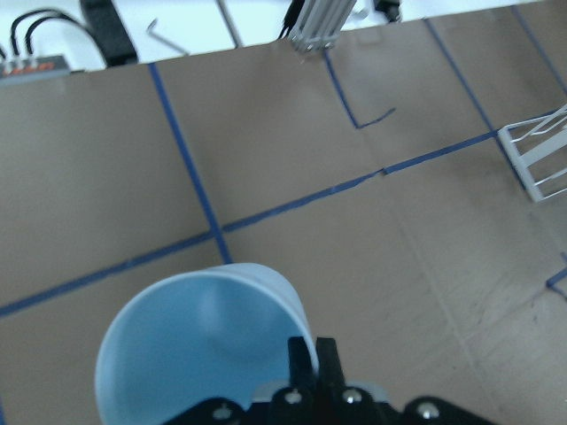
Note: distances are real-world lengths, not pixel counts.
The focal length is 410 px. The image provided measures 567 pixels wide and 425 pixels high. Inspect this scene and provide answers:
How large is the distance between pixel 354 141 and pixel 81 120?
351 mm

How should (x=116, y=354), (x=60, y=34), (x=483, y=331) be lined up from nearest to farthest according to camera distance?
(x=116, y=354)
(x=483, y=331)
(x=60, y=34)

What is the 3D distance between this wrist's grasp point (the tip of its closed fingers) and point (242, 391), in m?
0.06

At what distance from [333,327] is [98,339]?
24.8 centimetres

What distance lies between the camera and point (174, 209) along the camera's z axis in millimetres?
468

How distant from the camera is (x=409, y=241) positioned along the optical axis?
1.803 ft

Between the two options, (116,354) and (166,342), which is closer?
(116,354)

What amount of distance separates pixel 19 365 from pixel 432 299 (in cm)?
45.9

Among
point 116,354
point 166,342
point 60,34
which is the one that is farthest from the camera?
point 60,34

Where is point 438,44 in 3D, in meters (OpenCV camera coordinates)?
(0.267, -0.296, 0.715)

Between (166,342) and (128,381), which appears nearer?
(128,381)

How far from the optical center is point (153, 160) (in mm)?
482

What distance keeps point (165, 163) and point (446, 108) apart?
45.5cm

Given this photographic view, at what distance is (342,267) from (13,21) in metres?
0.53

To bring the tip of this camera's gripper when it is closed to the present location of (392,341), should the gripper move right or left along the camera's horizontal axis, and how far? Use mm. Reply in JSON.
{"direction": "right", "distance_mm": 114}

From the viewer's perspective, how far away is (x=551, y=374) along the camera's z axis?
54.1cm

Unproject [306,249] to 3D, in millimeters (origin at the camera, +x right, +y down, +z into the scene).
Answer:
(25, 43, 499)

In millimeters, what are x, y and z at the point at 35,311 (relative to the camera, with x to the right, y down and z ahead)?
(-238, 92, 390)

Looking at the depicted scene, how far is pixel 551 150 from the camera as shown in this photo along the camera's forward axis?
1.983 ft

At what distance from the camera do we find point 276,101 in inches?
22.28

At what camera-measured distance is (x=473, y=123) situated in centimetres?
67.2

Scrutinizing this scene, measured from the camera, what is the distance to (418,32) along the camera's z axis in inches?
27.93

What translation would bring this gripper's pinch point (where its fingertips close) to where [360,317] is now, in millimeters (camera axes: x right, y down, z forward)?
(76, 65, 328)

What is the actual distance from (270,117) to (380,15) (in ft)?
1.35

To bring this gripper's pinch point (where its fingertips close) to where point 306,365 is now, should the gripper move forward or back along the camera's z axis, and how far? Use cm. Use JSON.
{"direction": "back", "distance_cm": 2.5}

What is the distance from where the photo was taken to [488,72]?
73.1cm

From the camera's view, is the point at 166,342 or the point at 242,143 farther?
the point at 242,143
